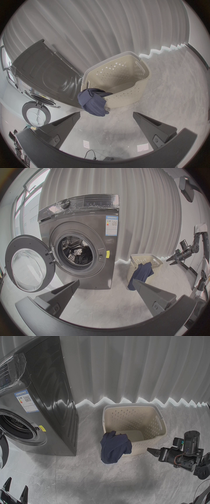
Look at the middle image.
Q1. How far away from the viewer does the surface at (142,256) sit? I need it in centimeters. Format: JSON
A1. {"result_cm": 67.8}

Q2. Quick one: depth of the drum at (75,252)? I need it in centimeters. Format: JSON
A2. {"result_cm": 70.5}

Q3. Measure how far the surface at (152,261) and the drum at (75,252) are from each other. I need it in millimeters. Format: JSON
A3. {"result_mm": 1071}

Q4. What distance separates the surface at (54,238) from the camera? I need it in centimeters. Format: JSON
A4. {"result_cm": 31.9}

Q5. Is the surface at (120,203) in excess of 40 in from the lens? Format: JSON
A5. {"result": false}

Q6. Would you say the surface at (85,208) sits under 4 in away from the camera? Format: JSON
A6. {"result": false}

